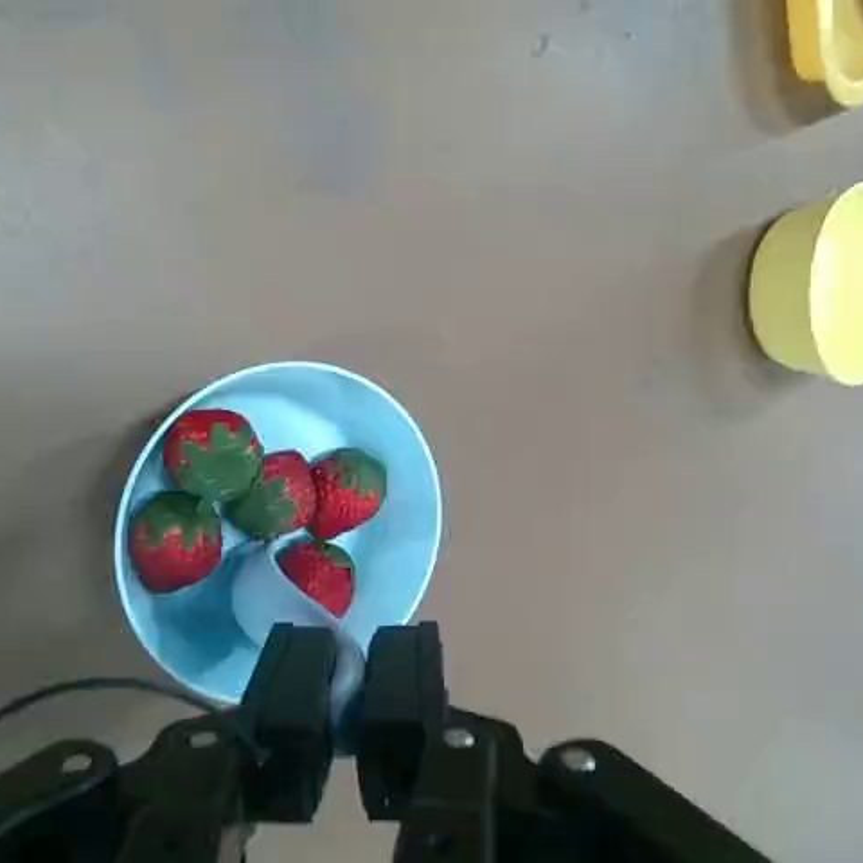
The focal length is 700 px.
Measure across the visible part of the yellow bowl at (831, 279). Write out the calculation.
Real size ≈ 10.1 cm
Edge pixels: (831, 200), (831, 378)
Apparent size = 378 − 200 = 178 px
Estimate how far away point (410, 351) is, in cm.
30.9
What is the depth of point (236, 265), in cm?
26.4
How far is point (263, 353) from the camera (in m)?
0.27
